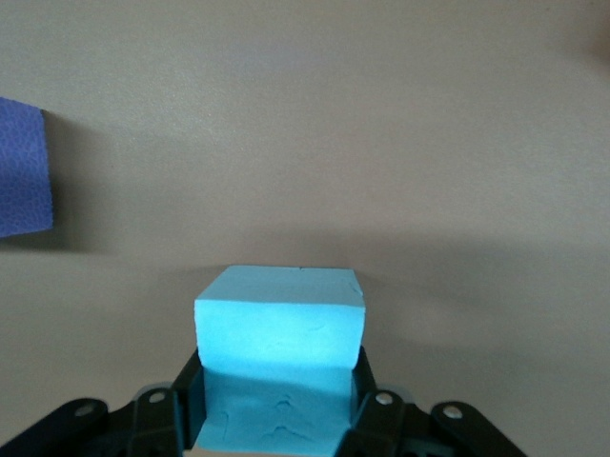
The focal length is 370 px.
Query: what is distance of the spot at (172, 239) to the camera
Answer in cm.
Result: 18.9cm
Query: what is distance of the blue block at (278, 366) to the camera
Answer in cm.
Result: 13.6cm
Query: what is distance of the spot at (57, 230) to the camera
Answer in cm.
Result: 19.0cm
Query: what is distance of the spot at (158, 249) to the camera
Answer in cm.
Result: 19.0cm
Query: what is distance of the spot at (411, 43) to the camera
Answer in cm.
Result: 17.4cm
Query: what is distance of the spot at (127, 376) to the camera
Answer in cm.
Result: 20.0cm
